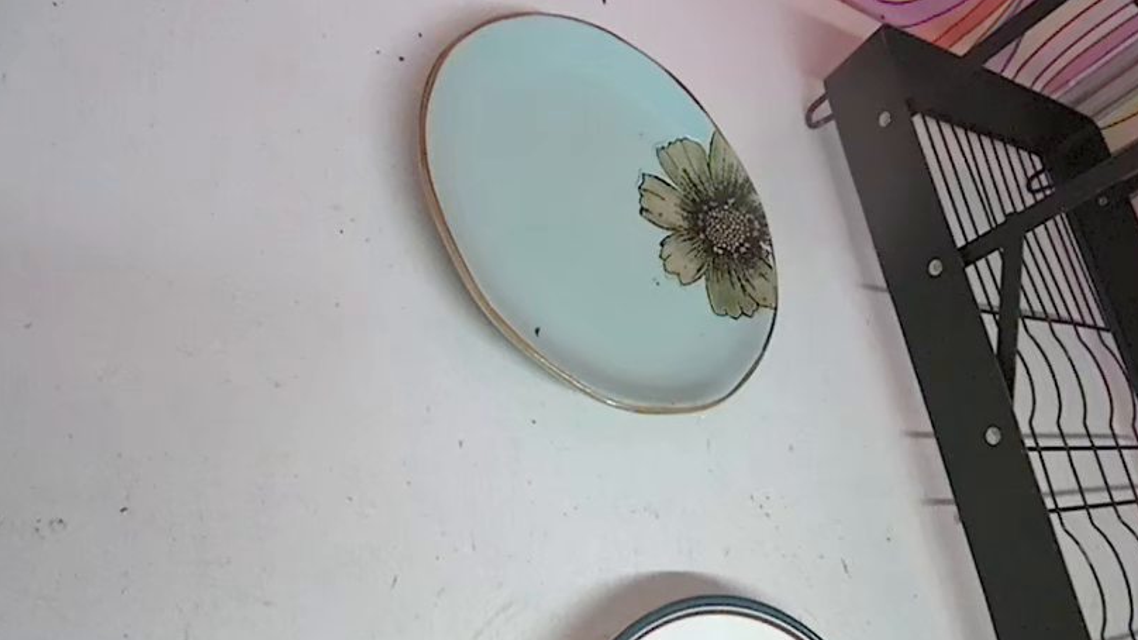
1. For the pale green flower plate, is its width over 300mm?
A) No B) Yes
A
2. I'd like to know which is nearer the camera: the black dish rack or the pale green flower plate.
A) the pale green flower plate B) the black dish rack
A
3. How far is the black dish rack at (1134, 584) located from the pale green flower plate at (590, 191)?
A) 422mm B) 866mm C) 1777mm
A
